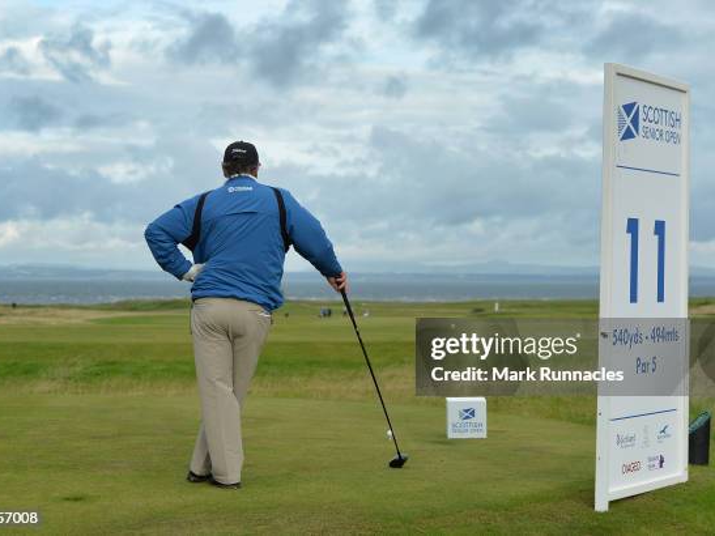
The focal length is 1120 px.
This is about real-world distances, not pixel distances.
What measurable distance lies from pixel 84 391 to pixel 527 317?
117ft

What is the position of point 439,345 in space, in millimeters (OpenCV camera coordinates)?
(2537, 2397, 34565)

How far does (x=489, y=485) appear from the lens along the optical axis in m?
7.66

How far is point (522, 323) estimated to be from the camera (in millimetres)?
43394

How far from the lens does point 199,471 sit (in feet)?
25.0

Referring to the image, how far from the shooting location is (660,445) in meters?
8.03

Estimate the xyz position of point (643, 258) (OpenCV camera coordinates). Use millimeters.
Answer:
(1914, -66, 7520)

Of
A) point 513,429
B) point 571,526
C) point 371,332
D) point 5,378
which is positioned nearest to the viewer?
point 571,526

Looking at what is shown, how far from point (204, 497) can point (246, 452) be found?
2077mm

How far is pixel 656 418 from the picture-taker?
796cm

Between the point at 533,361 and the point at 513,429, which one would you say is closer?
the point at 513,429

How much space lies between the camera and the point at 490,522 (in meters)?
6.69

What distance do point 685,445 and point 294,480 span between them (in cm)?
292

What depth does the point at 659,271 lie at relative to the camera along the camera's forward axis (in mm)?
7710

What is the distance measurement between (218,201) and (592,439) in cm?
501

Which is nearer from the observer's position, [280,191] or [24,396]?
[280,191]

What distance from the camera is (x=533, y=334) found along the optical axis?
3867 cm

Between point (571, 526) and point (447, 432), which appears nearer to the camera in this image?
point (571, 526)

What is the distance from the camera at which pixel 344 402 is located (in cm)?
1501

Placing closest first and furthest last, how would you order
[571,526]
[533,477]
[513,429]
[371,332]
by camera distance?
[571,526] < [533,477] < [513,429] < [371,332]

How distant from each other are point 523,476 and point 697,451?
6.45 ft

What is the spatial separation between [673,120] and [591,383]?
56.0ft

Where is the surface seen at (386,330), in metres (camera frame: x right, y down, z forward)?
(1.05, 2.28, 41.11)
